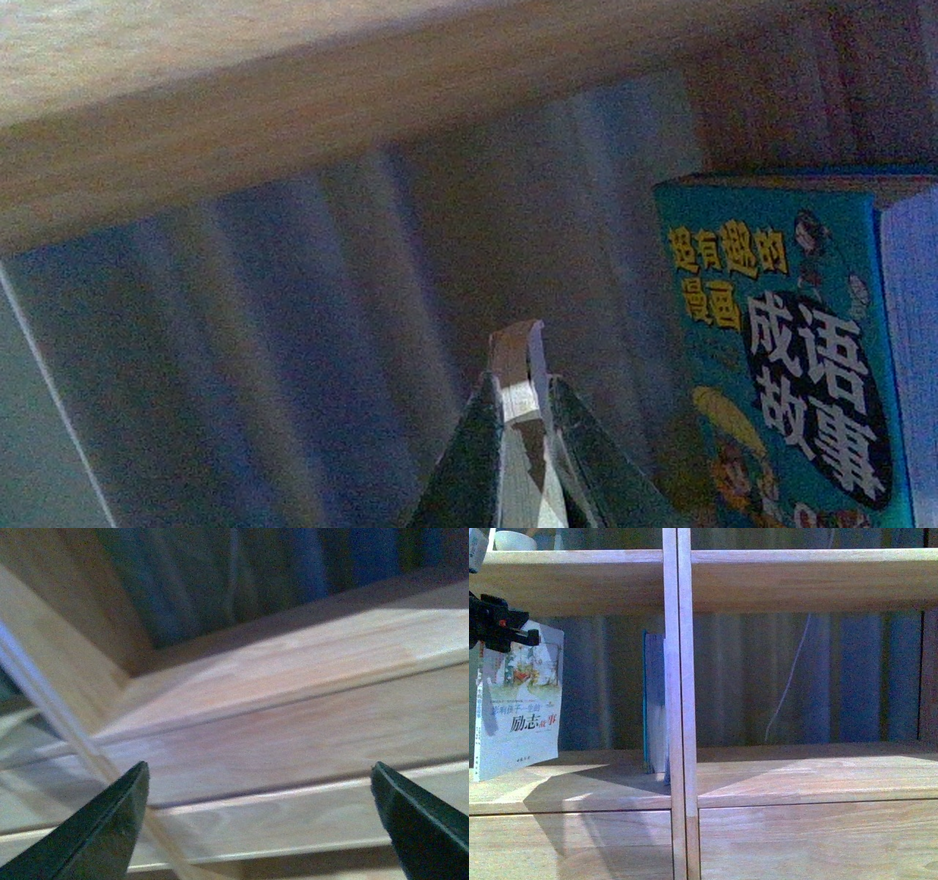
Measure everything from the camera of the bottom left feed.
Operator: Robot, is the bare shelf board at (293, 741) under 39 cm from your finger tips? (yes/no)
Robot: Yes.
